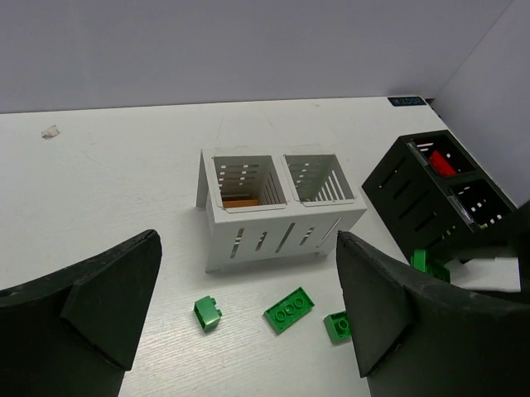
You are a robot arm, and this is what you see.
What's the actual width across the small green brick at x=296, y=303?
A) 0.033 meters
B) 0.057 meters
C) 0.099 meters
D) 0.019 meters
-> A) 0.033 meters
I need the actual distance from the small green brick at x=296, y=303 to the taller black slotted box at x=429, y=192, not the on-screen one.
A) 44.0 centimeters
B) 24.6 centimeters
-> B) 24.6 centimeters
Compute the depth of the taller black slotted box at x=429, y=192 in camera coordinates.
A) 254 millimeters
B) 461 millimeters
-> B) 461 millimeters
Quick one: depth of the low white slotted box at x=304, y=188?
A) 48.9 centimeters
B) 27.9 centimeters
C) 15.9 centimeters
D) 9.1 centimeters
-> A) 48.9 centimeters
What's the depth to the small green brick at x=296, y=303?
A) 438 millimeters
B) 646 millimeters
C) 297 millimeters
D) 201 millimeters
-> A) 438 millimeters
